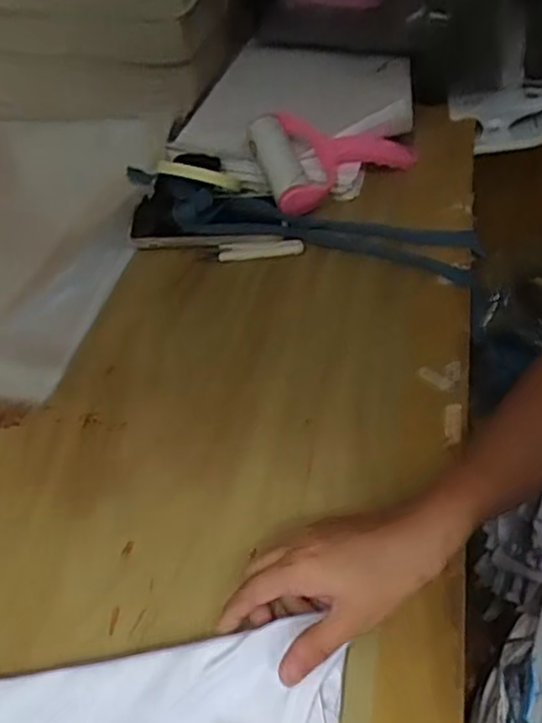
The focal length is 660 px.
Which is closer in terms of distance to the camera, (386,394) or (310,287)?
(386,394)

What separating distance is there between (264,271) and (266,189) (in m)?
0.128

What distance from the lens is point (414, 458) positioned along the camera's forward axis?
48.3 cm

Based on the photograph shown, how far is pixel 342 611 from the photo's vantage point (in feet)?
1.112

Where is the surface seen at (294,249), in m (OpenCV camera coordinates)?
(0.023, -0.111, 0.655)

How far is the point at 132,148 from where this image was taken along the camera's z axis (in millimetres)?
862

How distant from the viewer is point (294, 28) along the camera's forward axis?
0.902m

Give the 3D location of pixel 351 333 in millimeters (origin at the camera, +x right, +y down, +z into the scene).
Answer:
(71, -25, 585)

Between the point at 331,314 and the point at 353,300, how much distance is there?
0.086 ft

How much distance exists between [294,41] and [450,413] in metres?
0.656

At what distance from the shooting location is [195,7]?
2.439 ft

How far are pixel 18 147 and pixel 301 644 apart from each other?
735 millimetres

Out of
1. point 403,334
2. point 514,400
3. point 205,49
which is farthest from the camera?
point 205,49

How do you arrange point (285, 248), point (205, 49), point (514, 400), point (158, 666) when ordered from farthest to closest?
point (205, 49) → point (285, 248) → point (514, 400) → point (158, 666)

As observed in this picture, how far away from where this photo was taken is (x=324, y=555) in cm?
34.8

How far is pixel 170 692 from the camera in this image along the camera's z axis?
0.359 metres

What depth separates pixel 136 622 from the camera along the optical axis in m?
0.405

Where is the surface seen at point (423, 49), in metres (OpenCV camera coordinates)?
(0.192, -0.394, 0.830)

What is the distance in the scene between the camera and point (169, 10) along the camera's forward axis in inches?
28.55

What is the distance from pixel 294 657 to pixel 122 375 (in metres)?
0.286

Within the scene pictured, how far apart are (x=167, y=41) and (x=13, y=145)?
241mm

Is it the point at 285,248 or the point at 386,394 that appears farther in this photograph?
the point at 285,248

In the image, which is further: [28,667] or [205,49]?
[205,49]
